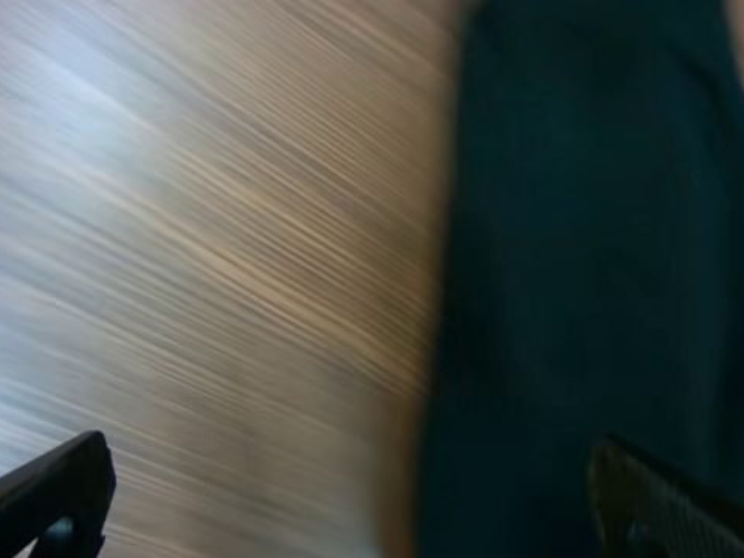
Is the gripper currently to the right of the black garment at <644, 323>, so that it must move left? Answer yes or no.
no
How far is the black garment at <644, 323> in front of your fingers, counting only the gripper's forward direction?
127 millimeters
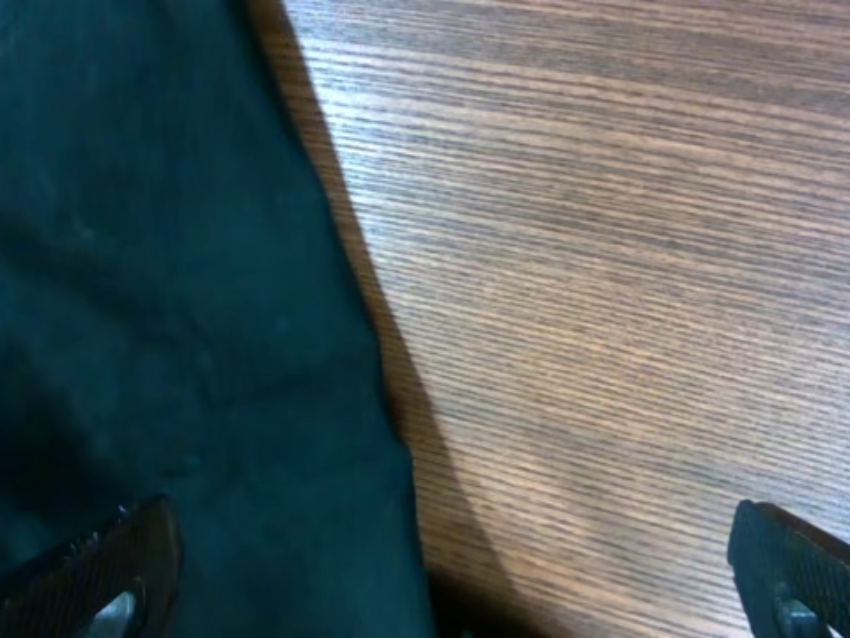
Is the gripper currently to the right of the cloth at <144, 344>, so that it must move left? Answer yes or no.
yes
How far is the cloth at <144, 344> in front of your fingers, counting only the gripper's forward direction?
98 millimeters
